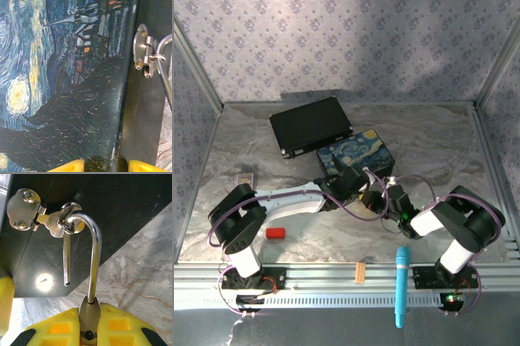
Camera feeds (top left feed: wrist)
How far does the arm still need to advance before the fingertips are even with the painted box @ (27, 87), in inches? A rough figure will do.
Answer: approximately 2 in
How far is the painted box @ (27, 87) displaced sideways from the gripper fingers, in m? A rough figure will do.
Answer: left by 0.06 m
